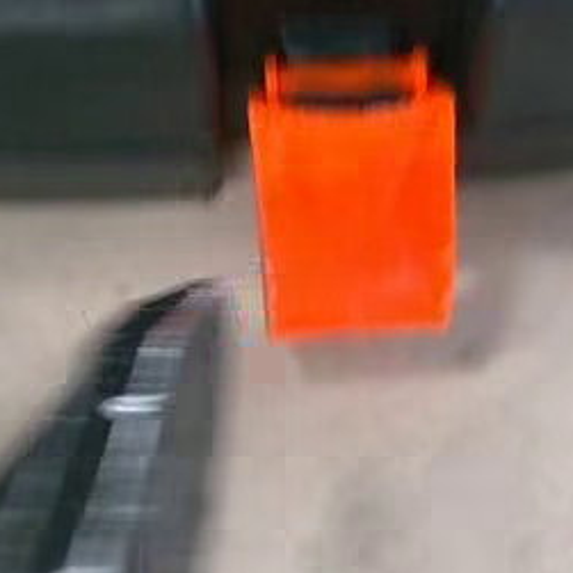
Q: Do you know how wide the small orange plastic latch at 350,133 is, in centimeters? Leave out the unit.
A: 3
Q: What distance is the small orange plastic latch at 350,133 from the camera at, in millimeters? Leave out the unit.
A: 125
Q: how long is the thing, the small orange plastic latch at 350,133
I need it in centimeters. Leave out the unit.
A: 4
